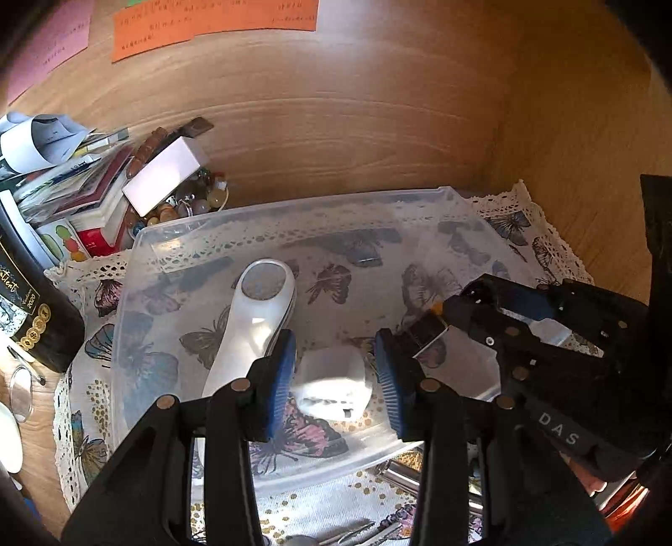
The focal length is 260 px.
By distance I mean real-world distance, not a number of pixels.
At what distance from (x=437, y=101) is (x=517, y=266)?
0.755 ft

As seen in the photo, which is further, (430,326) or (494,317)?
(430,326)

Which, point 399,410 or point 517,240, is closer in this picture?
point 399,410

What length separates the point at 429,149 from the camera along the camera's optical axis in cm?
31.9

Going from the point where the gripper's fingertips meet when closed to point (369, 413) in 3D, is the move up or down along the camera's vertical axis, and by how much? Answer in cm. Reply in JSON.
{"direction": "down", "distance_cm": 5.6}

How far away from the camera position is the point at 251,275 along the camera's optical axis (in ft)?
0.546

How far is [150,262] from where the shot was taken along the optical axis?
173 millimetres

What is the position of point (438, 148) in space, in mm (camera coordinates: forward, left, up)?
(320, -146, 177)

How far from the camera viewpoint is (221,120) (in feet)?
0.692

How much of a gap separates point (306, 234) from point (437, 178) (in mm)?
244

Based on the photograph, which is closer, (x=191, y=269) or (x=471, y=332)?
(x=471, y=332)

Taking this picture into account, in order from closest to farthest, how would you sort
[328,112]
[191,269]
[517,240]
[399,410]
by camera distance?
1. [399,410]
2. [191,269]
3. [328,112]
4. [517,240]

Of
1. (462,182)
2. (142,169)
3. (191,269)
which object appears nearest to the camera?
(142,169)

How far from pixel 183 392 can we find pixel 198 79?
0.880 ft

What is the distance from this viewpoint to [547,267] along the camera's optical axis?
0.268 metres

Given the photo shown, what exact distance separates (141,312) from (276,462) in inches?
6.04

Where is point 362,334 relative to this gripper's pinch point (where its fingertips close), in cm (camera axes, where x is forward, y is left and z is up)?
(5.5, -1.9, -1.1)

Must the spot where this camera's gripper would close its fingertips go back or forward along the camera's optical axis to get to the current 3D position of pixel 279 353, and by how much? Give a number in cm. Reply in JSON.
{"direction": "back", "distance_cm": 3.4}

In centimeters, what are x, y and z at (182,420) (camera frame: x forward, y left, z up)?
(6.1, 4.9, -4.7)

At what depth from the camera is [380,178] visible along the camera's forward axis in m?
0.334

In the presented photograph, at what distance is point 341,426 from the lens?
139 mm

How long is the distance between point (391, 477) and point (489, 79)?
1.486 feet

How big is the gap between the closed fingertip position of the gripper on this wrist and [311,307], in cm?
7.0

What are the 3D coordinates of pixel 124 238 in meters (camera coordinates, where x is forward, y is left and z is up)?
(0.170, 0.187, 0.029)

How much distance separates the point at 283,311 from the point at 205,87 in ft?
0.736

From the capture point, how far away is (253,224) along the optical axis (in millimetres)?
228

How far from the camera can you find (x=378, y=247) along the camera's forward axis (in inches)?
9.85
